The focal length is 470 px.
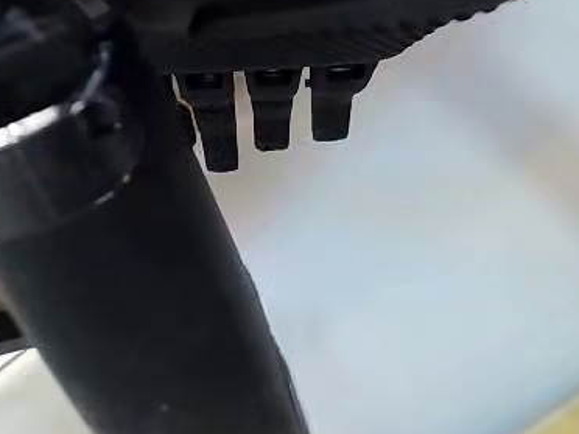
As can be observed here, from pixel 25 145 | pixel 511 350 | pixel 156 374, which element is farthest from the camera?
pixel 511 350

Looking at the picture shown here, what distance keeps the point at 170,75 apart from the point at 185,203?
21mm

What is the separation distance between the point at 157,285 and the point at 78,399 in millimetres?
27

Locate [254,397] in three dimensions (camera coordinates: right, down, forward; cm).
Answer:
(-0.6, 3.1, 8.3)

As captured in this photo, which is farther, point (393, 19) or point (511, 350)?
point (511, 350)

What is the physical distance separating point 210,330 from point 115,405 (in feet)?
0.065

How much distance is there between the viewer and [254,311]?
7.9 centimetres

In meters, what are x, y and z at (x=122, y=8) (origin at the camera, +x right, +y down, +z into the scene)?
(-0.020, -0.025, 0.053)

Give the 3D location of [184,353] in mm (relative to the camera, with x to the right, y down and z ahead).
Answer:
(-16, 21, 72)

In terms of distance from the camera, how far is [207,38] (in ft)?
0.201

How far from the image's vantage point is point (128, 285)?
0.210ft

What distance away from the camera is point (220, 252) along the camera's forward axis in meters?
0.072

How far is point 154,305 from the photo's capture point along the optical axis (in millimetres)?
67

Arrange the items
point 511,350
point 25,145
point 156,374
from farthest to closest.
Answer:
point 511,350 → point 156,374 → point 25,145

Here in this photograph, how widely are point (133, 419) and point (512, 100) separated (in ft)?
0.901

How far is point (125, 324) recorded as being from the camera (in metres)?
0.066

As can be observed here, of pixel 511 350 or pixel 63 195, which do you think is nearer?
pixel 63 195

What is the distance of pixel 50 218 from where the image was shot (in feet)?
0.186

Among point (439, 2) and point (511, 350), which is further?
point (511, 350)

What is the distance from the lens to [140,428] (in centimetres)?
7.7

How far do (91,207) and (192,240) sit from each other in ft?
0.051

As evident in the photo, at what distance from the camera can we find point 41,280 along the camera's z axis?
6.1 centimetres

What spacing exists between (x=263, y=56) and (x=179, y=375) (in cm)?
5.1
